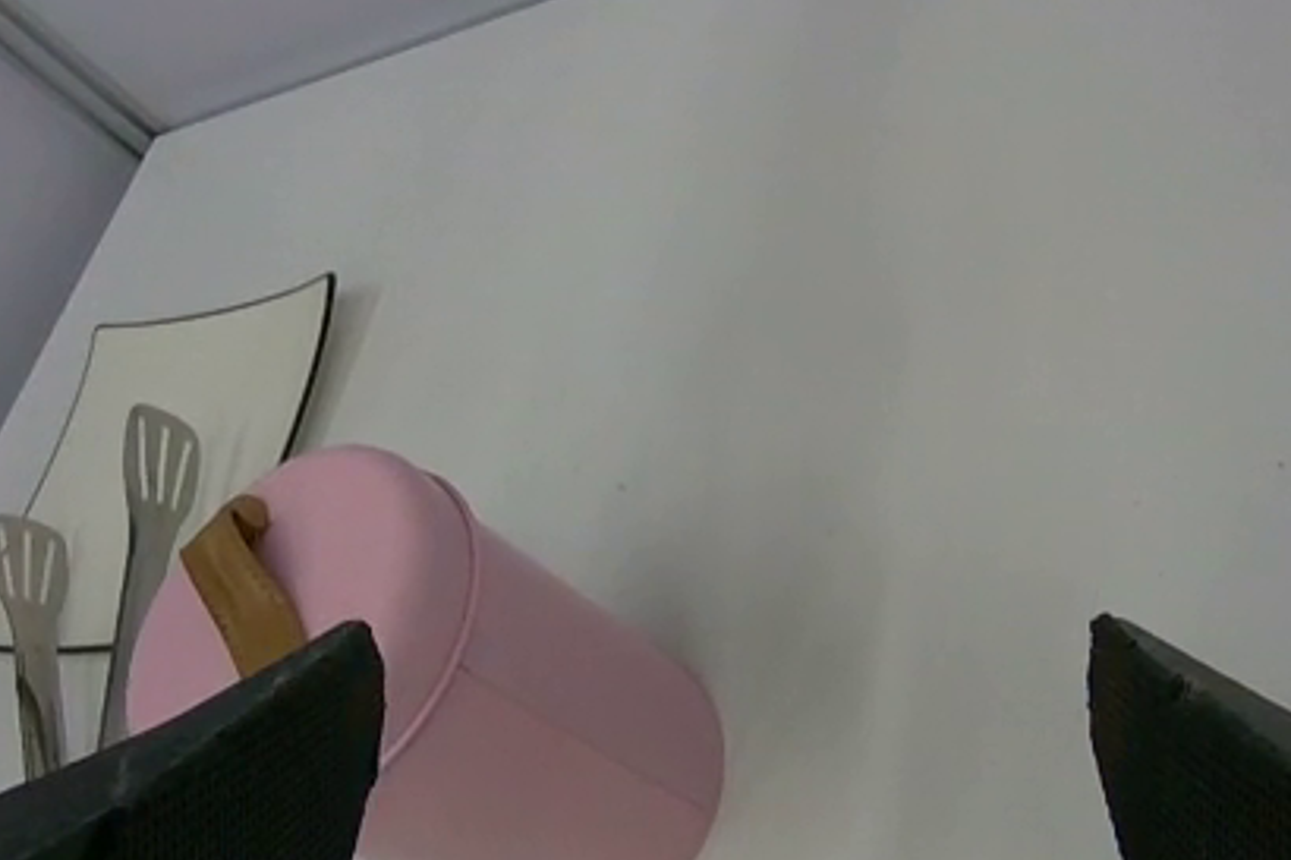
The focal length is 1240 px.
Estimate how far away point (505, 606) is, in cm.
33.1
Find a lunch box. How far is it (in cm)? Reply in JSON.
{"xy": [451, 700], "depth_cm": 31.3}
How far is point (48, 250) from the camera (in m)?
0.91
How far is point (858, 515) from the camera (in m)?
0.45
